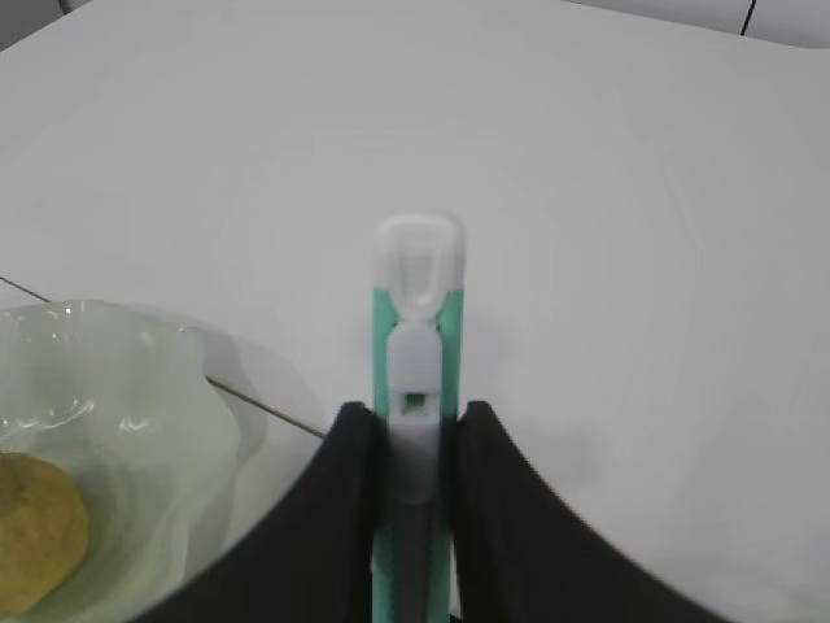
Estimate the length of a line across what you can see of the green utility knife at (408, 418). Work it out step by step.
Physical size ≈ 1.3 cm
Edges: (379, 417), (455, 420)
Apparent size = √((455 − 379)² + (420 − 417)²) = 76 px
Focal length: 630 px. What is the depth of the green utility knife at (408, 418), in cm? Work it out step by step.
Distance = focal length × physical size / apparent size = 630 × 1.3 / 76 = 10.8 cm
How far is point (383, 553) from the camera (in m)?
0.109
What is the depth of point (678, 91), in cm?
57.0
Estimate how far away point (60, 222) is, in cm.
50.5
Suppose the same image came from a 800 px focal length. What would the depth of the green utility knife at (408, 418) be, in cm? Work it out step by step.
Distance = focal length × physical size / apparent size = 800 × 1.3 / 76 = 13.7 cm
